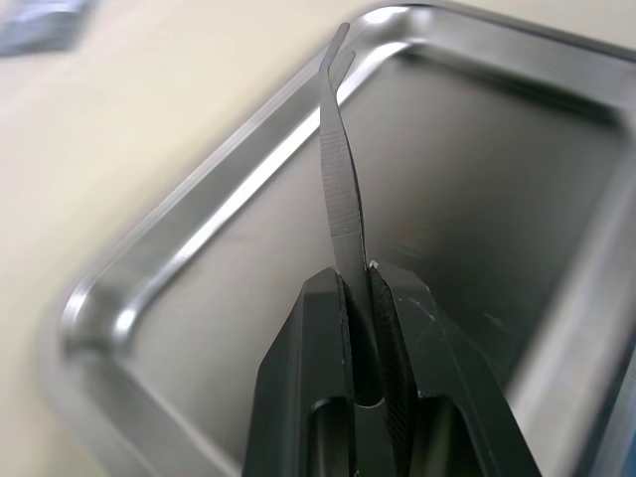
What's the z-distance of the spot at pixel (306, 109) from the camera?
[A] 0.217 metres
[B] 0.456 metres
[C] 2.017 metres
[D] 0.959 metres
[A]
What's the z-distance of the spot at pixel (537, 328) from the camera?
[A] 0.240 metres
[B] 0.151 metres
[B]
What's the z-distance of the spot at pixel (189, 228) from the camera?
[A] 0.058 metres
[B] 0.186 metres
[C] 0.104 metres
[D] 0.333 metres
[B]
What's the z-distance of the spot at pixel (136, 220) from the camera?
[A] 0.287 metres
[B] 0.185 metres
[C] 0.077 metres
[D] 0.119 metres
[B]
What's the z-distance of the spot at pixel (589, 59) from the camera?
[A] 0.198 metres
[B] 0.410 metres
[A]
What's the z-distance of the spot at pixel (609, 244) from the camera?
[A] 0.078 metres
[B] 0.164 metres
[B]
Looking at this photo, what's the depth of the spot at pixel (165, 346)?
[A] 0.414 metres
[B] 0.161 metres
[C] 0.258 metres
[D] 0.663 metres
[B]
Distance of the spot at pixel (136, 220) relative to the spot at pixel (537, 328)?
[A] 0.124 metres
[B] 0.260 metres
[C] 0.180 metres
[C]
